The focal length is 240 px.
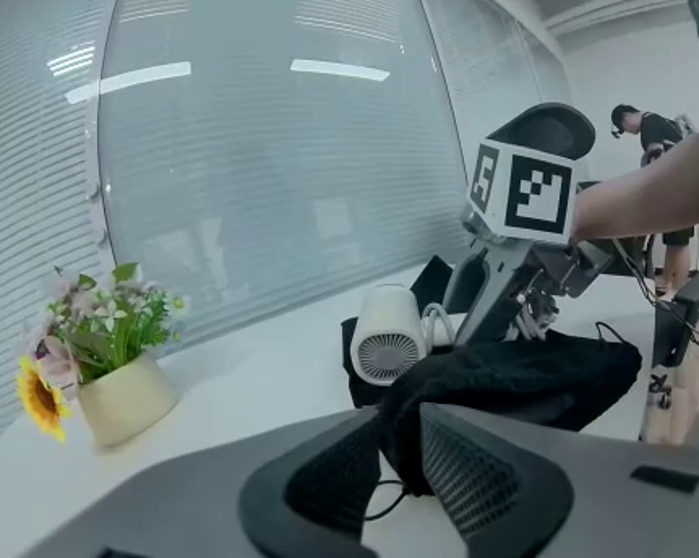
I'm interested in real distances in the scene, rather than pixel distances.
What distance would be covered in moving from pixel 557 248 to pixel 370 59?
0.85 metres

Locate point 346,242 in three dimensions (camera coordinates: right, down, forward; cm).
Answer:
(-1.0, -10.0, 66.9)

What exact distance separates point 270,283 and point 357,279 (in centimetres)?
23.8

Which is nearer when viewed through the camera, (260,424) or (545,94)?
(260,424)

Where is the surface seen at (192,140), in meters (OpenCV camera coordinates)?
(-0.367, -0.309, 0.482)

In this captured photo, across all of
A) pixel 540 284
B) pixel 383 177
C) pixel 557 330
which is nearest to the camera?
pixel 540 284

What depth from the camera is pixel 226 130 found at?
510 millimetres

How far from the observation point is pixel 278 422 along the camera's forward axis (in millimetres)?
216

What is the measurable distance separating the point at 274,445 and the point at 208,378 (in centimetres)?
34.8

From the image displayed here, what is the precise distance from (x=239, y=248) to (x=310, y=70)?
52.3 cm

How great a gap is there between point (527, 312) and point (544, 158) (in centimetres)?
14.1

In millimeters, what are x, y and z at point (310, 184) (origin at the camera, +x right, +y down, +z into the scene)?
(-104, -243, 612)

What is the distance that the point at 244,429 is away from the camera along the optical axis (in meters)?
0.22

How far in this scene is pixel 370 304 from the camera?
261mm

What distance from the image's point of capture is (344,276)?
0.68 metres

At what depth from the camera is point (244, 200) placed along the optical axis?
21.65 inches

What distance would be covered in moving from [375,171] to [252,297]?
48.5cm

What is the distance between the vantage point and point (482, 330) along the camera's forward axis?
0.619 feet

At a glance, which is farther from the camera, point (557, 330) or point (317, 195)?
point (317, 195)

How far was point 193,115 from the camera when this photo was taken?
18.64 inches

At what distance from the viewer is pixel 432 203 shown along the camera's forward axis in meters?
0.78

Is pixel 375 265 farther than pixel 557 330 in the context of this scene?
Yes

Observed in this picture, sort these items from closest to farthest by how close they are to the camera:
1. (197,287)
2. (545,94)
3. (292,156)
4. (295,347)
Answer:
1. (295,347)
2. (197,287)
3. (292,156)
4. (545,94)
